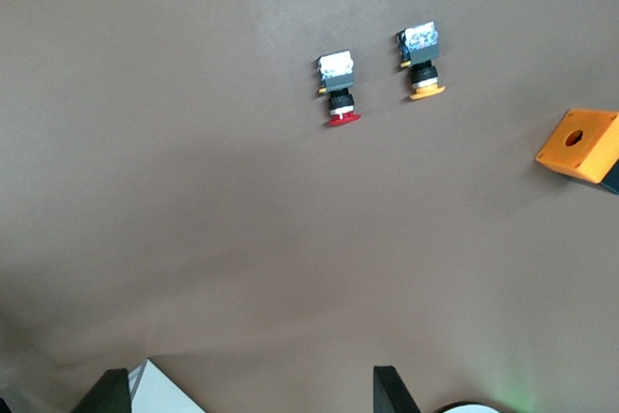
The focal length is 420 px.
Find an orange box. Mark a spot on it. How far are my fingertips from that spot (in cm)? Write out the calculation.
Where the fingertips would meet: pixel (251, 374), depth ≈ 16.4 cm
Orange box: pixel (582, 149), depth ≈ 46.2 cm
Ahead = object depth − fingertip depth = 46.2 − 16.4 = 29.8 cm
Right of the fingertips ≈ 35.2 cm
Down from the fingertips ≈ -14.3 cm
Total distance = √(ahead² + right² + down²) = √(29.8² + 35.2² + (-14.3)²) = 48.3 cm
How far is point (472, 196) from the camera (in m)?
0.538
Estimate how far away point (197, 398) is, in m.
0.615
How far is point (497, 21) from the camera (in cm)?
47.0
